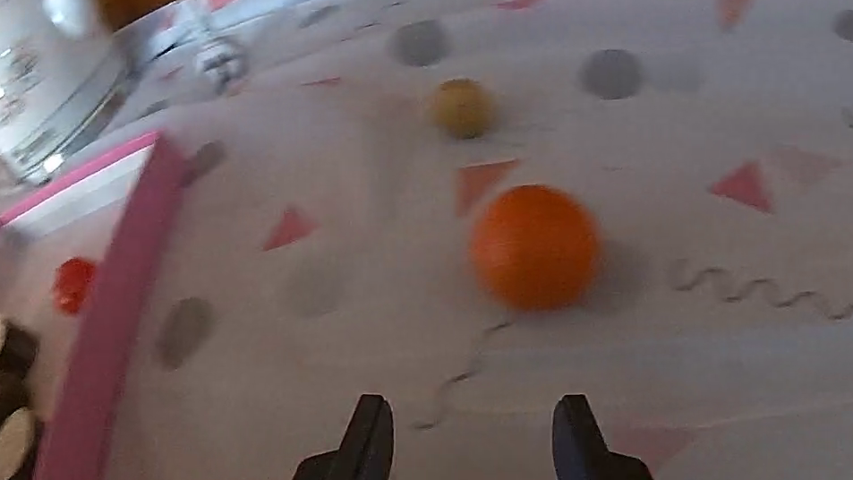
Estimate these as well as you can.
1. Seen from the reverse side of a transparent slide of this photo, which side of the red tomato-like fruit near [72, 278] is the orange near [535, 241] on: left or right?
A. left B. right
A
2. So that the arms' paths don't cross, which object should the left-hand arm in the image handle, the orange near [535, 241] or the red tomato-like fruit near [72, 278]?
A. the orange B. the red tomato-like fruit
B
